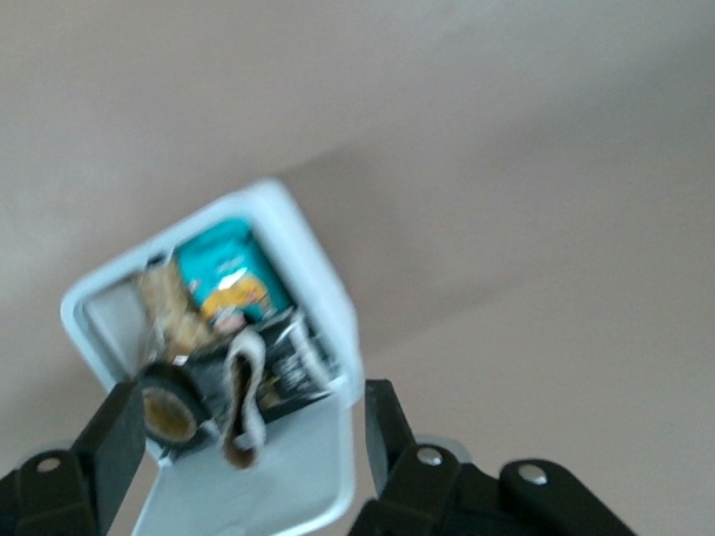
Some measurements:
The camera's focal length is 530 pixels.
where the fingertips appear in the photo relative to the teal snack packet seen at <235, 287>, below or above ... Below
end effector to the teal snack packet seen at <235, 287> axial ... 16.1 centimeters
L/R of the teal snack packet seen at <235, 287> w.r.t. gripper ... Left
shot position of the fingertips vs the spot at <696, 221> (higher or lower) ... Lower
